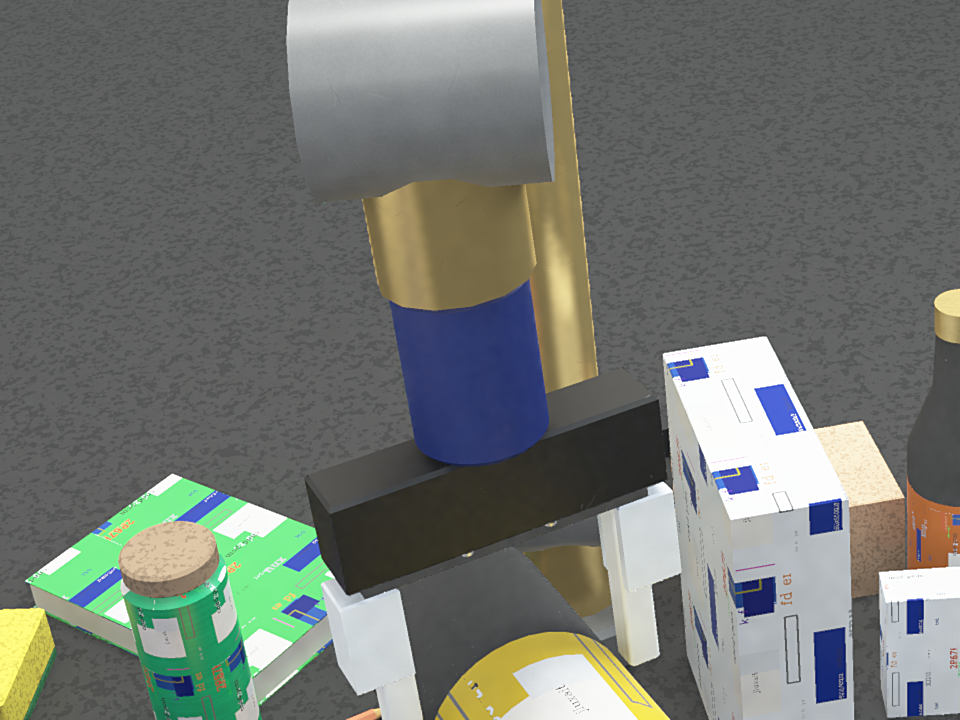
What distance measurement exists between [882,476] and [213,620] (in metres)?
0.420

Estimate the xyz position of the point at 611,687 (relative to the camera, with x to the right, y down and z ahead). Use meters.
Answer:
(0.049, 0.123, 0.727)

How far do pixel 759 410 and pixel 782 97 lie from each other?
90.8 cm

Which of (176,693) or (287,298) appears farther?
(287,298)

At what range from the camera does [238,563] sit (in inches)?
50.61

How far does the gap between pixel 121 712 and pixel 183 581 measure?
6.62 inches

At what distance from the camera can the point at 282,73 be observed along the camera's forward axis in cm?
207.0

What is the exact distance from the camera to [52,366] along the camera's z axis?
5.211 feet

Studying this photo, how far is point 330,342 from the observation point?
5.145ft

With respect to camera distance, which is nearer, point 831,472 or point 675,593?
point 831,472

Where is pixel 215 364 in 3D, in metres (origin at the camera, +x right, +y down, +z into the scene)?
(-0.213, 0.004, 1.560)

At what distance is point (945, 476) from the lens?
108.7 cm

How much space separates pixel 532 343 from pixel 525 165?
0.264ft

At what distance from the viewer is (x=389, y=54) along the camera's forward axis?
0.610 meters

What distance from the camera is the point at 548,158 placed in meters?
0.622

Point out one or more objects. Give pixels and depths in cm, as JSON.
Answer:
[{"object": "jar", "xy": [186, 625], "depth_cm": 109.2}]

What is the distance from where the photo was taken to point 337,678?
3.969 feet
